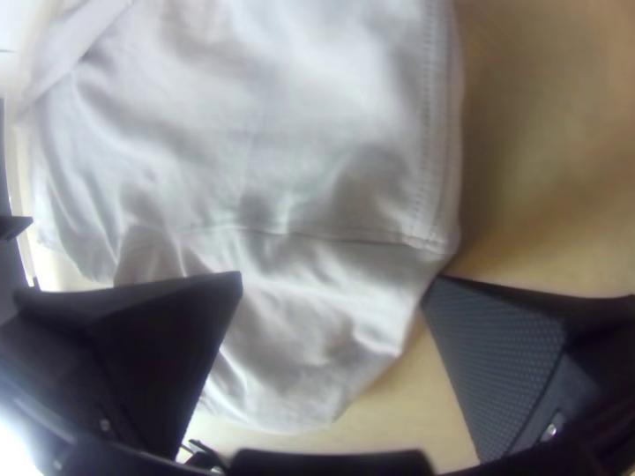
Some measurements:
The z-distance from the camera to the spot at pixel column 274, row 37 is 104 mm.
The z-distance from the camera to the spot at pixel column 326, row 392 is 143 mm.
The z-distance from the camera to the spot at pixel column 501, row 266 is 98 mm.
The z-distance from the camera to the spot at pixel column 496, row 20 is 72 mm.
